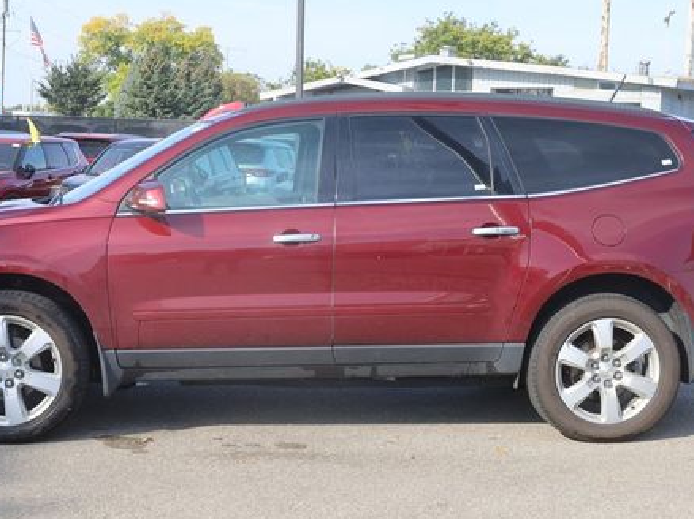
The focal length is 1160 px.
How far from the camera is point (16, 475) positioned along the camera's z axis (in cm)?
566

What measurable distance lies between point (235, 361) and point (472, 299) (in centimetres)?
132

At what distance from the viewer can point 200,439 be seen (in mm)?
6404

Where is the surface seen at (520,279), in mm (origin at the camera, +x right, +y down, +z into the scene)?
(932, 107, 6286)

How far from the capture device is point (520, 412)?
7207 mm

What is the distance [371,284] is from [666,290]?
1609 mm

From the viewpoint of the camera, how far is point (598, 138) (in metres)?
6.59

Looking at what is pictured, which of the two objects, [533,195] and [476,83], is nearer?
[533,195]

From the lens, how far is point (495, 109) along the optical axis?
656cm

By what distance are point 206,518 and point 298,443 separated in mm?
1321

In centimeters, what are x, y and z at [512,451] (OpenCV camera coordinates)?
(89, 104, 627)

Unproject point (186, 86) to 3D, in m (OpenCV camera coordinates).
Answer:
(-8.27, -8.91, 59.81)

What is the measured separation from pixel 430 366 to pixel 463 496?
41.8 inches

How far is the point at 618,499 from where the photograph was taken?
5.44 metres

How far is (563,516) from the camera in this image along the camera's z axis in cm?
518

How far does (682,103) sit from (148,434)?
37811 millimetres

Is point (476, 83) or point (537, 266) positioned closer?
point (537, 266)

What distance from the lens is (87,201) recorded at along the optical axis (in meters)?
6.25

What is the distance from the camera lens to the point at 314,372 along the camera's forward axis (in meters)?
6.31

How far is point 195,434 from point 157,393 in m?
1.14
